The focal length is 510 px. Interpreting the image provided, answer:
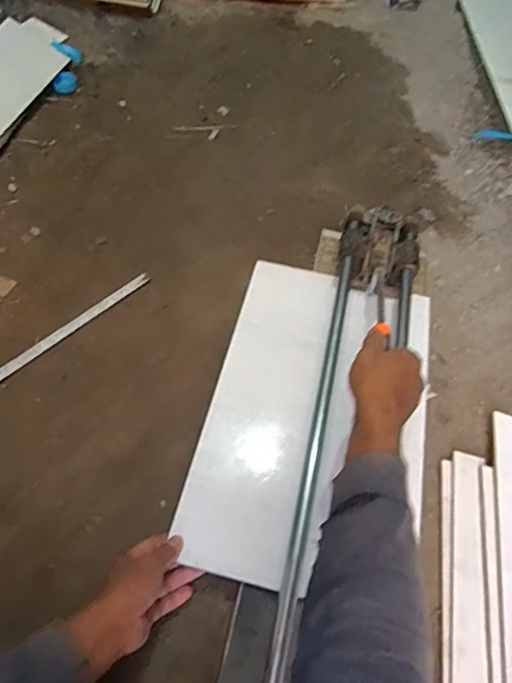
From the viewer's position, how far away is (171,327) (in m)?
0.861

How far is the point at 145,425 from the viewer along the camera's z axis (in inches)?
30.23

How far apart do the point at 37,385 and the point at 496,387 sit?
729 mm

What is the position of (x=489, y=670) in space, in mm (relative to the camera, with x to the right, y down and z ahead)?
(265, 372, 601)

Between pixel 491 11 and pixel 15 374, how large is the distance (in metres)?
1.714

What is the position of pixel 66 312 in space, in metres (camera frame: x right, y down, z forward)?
(-0.315, -0.049, 0.844)

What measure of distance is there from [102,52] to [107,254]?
0.756 meters

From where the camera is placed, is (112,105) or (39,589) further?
(112,105)

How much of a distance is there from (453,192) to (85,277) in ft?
2.623

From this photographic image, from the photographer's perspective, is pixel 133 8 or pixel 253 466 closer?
pixel 253 466

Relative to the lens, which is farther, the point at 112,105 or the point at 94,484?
the point at 112,105

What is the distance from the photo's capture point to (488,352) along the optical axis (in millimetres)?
889

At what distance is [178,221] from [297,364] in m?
0.424

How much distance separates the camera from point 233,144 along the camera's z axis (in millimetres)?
1173

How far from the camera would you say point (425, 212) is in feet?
3.526

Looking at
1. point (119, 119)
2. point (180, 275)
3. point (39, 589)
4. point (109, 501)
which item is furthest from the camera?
point (119, 119)

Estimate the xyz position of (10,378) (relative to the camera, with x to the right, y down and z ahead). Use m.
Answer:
(-0.375, 0.056, 0.775)

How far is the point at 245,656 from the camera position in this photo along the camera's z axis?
582mm

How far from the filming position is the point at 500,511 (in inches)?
27.67

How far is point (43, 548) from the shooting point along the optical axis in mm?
651

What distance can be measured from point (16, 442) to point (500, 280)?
891 millimetres

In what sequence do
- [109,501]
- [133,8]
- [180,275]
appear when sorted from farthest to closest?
[133,8] → [180,275] → [109,501]

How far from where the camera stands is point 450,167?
1.167 metres
